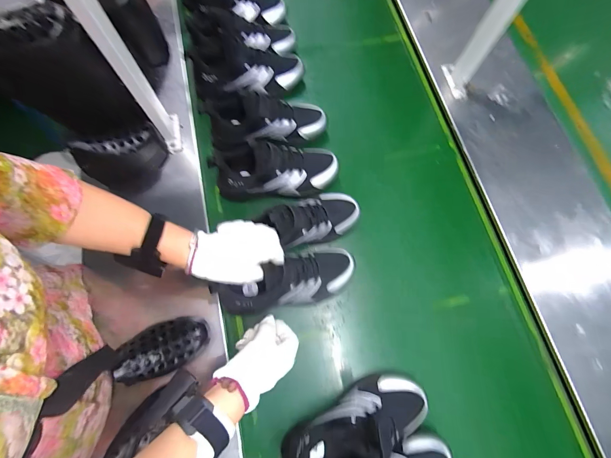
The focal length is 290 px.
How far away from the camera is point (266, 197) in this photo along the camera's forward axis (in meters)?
0.61

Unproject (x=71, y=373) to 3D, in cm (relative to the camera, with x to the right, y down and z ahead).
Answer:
(-25.9, 16.1, 32.3)

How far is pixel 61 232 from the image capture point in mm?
334

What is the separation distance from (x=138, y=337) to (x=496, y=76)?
3.101 ft

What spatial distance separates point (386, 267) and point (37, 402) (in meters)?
0.62

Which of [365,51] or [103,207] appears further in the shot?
[365,51]

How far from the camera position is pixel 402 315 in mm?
678

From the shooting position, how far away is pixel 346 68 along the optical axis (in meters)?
0.73

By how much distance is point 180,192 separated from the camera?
0.67 metres

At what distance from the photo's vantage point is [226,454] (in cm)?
45.8

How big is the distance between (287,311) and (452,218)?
0.40m

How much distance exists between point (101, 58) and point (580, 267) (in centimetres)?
93.1

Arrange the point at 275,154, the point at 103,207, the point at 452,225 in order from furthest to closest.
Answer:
the point at 452,225, the point at 275,154, the point at 103,207

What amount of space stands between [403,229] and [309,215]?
0.26 m

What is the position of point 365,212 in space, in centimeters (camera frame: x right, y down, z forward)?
(14.3, -4.0, 68.7)

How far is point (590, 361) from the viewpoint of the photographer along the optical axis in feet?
1.80

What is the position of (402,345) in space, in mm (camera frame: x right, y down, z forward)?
(221, 266, 664)

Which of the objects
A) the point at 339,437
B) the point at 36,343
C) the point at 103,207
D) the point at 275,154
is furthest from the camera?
the point at 275,154

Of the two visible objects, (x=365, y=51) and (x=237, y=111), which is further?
(x=365, y=51)

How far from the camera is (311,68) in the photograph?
0.74 m

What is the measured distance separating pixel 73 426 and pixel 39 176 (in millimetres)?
281

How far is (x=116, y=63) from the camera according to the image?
0.43m

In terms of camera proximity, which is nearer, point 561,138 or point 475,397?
point 475,397
